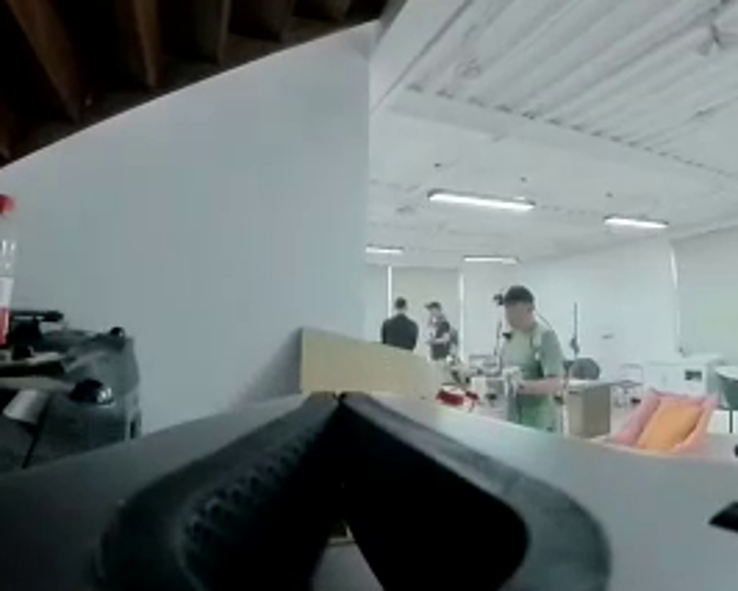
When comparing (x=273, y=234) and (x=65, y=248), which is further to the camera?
(x=273, y=234)

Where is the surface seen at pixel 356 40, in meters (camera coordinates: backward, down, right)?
(-1.631, -1.129, -0.044)

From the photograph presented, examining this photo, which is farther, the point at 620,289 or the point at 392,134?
the point at 620,289

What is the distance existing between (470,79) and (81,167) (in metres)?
2.14

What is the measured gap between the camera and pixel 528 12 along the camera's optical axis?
5.382 ft

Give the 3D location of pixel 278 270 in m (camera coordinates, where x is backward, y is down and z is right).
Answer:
(-1.505, -0.085, -0.326)

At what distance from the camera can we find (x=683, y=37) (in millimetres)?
1475

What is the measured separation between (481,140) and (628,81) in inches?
42.09

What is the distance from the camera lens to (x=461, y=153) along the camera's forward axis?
11.156 ft

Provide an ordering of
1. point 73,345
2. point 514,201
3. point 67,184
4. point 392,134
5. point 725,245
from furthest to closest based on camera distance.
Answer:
point 725,245 → point 514,201 → point 392,134 → point 67,184 → point 73,345

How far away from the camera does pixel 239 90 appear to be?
1396 mm

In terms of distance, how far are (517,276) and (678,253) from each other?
7.530ft

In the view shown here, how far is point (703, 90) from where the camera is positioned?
2162mm

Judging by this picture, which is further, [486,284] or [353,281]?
[486,284]

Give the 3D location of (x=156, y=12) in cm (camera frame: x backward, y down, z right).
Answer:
(-95.8, -81.7, -63.5)

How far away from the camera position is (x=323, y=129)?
1.57 metres

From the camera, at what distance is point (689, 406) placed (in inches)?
104.39

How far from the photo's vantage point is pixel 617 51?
1.88 meters

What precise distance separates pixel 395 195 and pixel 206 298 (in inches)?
121.78

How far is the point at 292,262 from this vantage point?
1.53 m

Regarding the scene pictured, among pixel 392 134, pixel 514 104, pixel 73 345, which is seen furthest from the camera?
pixel 392 134

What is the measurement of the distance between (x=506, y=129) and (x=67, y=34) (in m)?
2.65

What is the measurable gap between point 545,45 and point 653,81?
0.89 metres
